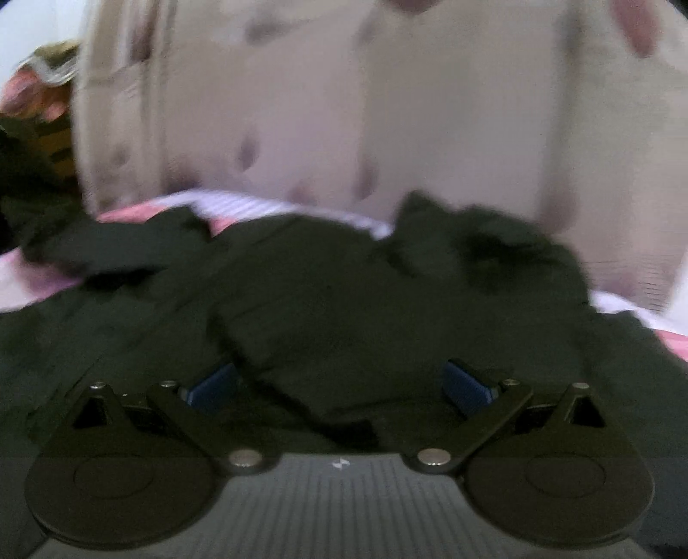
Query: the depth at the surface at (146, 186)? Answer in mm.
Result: approximately 587 mm
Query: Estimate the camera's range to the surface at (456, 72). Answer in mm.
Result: approximately 290 mm
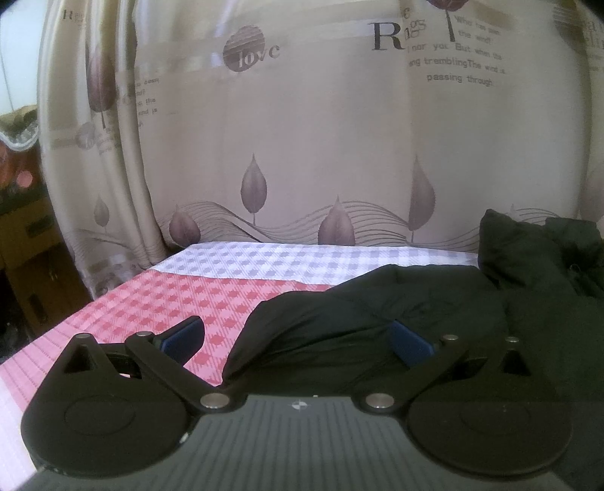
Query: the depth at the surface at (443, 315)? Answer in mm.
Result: approximately 148 mm
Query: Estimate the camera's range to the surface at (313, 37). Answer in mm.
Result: approximately 296 mm
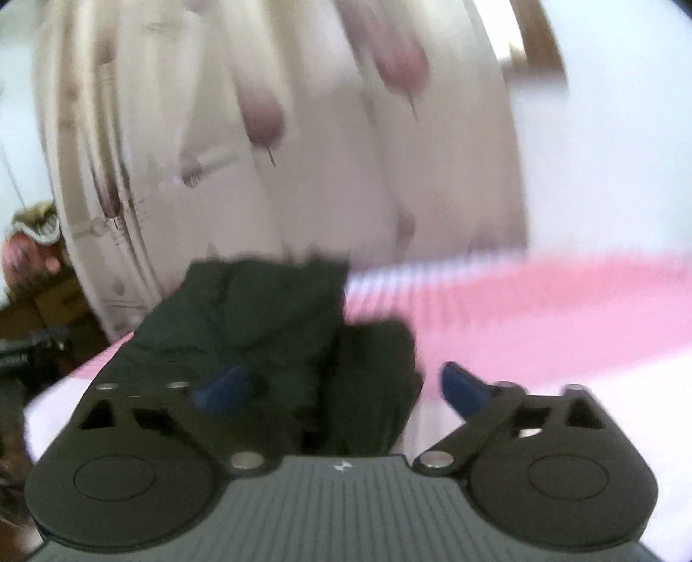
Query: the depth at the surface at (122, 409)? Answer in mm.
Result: approximately 64 mm
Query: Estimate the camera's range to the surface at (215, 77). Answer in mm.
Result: approximately 524 mm
